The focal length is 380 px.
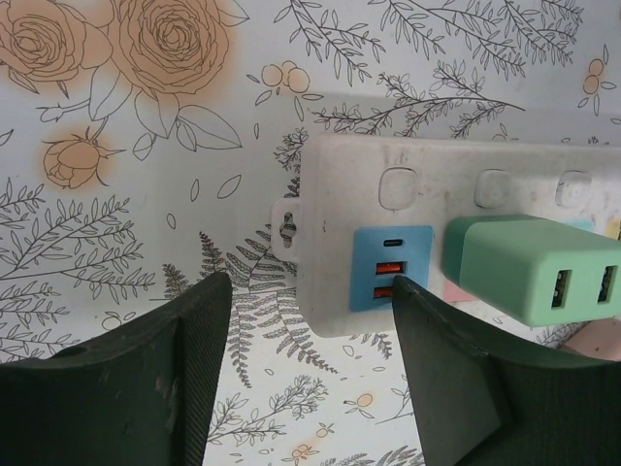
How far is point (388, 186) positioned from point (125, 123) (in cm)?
9.8

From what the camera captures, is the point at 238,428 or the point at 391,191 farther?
the point at 238,428

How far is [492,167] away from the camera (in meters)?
0.149

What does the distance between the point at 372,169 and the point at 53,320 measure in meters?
0.136

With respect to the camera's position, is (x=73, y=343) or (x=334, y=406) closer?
(x=73, y=343)

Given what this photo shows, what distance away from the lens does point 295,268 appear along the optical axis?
17.0cm

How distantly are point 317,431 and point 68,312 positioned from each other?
13.2 centimetres

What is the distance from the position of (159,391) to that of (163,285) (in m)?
0.081

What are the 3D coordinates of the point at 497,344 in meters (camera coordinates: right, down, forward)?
(0.039, 0.023, 0.078)

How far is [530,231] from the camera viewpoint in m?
0.129

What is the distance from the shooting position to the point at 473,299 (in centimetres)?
16.3

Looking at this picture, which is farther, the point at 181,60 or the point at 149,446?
the point at 181,60

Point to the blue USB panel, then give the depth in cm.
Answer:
[391, 267], 14.9 cm

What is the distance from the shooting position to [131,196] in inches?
5.67

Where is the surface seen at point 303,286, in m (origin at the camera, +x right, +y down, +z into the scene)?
(-0.001, 0.022, 0.156)

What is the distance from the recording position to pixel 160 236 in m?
0.151

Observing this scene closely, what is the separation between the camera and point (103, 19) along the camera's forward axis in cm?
12.7

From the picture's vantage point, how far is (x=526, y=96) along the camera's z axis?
180 millimetres
